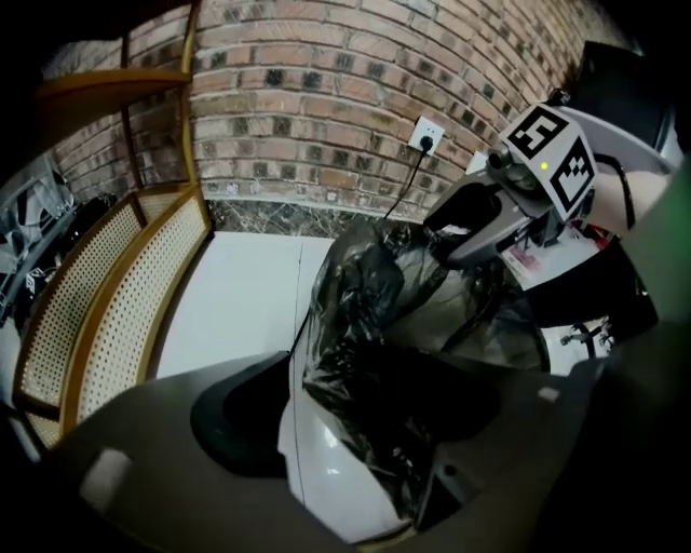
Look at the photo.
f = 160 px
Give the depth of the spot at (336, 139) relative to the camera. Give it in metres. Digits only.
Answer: 0.353
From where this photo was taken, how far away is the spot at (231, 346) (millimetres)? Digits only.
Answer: 278
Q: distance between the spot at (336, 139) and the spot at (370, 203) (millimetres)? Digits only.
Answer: 224
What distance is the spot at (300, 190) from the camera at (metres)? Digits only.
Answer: 0.448
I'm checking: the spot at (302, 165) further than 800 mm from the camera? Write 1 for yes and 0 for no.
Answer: 0
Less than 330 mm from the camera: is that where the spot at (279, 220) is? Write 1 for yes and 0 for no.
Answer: 0
